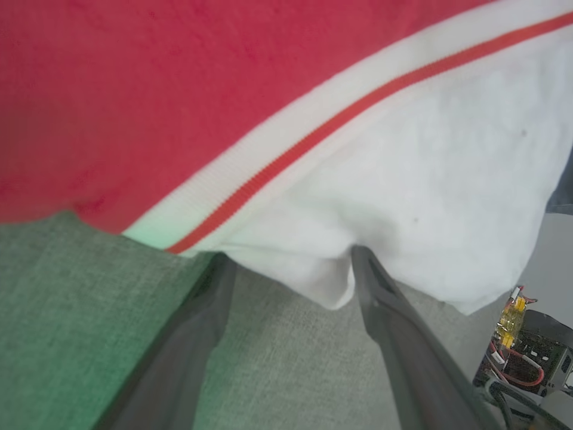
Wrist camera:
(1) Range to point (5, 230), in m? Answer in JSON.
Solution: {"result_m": 0.075}
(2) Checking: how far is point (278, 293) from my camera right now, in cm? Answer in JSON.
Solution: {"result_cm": 10.6}
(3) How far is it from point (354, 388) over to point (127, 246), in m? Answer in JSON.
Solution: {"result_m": 0.110}
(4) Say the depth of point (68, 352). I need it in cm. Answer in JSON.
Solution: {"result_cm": 8.4}
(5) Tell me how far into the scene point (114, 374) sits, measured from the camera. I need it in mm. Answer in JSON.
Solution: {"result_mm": 89}
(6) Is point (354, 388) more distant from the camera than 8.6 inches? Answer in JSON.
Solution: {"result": false}
